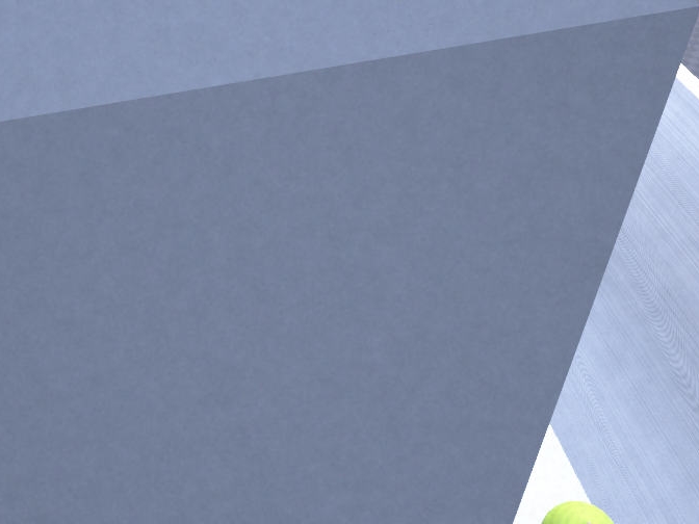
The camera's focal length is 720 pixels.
**Question:** Is pixel (611, 501) less than 2 metres out from the lens? Write 1 for yes and 0 for no.
**Answer:** 1

**Question:** depth from camera for pixel (382, 427)
**Answer:** around 0.384 metres

**Question:** For the log: distance between pixel (126, 41) and pixel (130, 145)?
**Answer:** around 0.038 metres

**Question:** What's the depth of pixel (130, 145) in this frame?
**Answer:** around 0.218 metres

